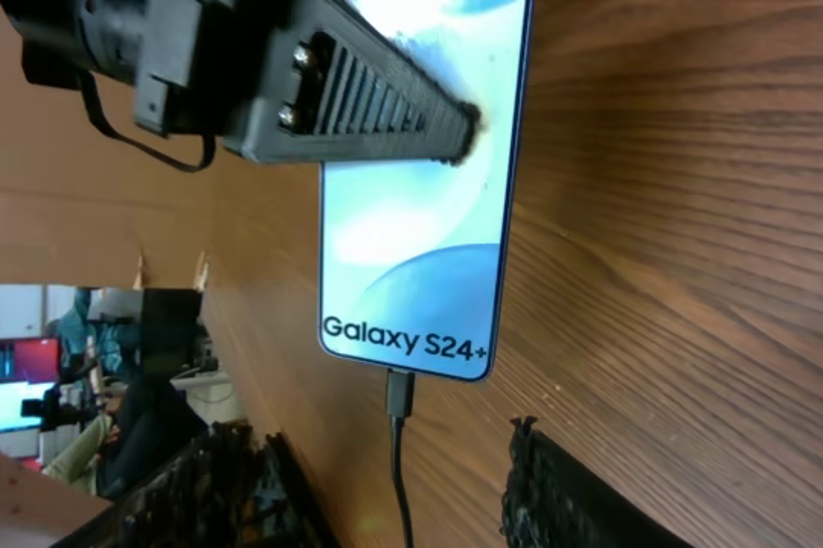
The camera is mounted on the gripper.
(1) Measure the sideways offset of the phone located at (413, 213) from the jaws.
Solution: 1.1 cm to the right
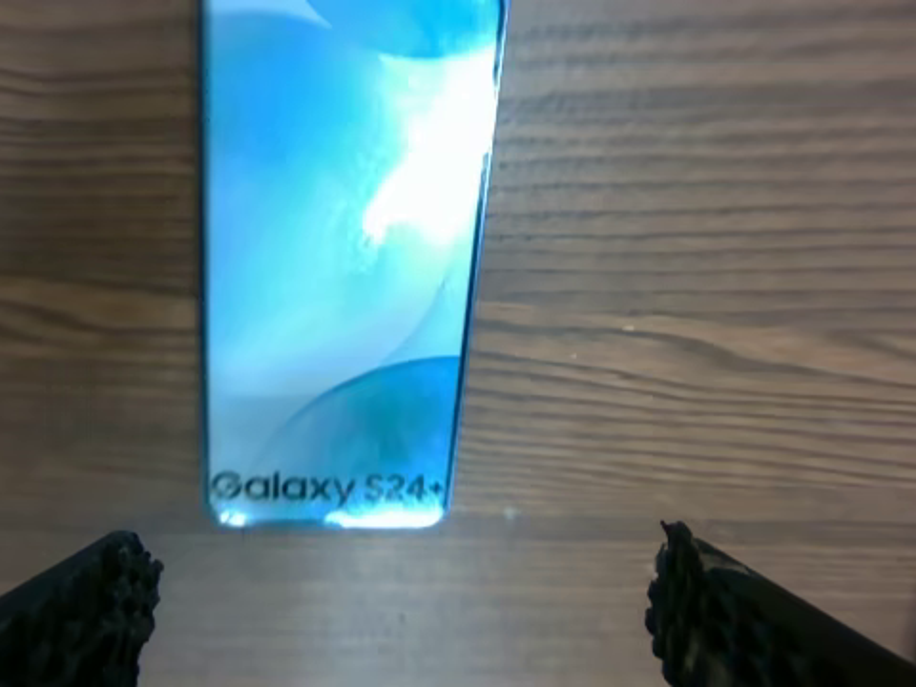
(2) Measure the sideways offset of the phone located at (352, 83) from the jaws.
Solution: 1.4 cm to the left
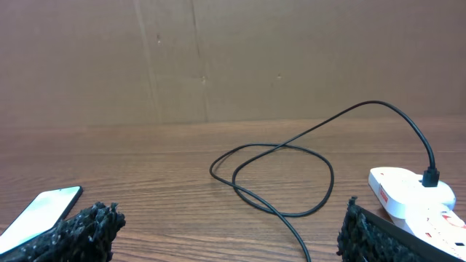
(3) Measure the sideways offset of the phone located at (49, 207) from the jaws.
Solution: 29.6 cm to the left
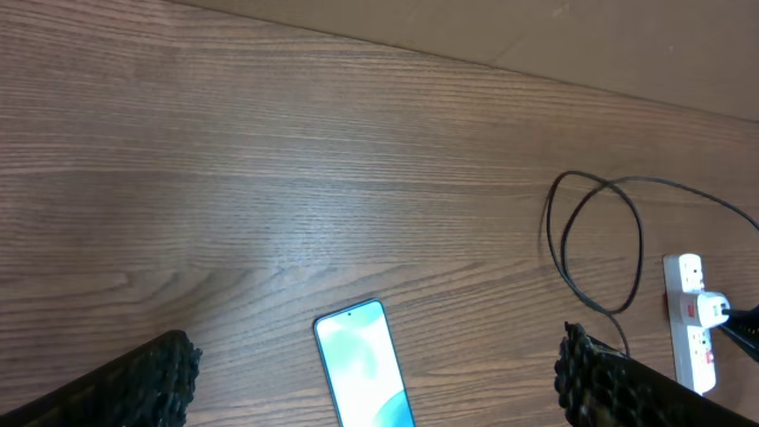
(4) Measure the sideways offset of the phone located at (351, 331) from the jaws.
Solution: 2.9 cm to the left
